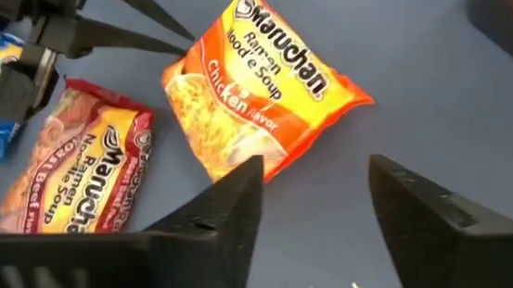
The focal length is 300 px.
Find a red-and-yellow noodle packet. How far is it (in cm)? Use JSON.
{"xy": [258, 94], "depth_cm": 19.9}
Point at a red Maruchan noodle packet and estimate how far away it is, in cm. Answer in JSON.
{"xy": [70, 195], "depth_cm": 21.9}
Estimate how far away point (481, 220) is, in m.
0.06
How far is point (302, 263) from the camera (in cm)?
19.2
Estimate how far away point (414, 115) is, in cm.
19.3
